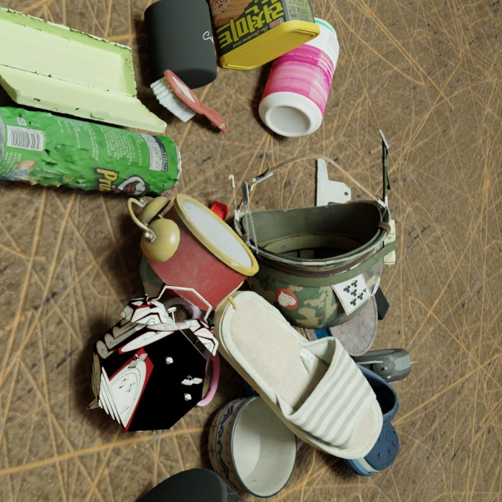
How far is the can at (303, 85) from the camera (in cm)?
101.3
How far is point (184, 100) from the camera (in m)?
0.847
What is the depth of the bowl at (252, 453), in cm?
83.4
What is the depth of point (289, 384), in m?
0.802
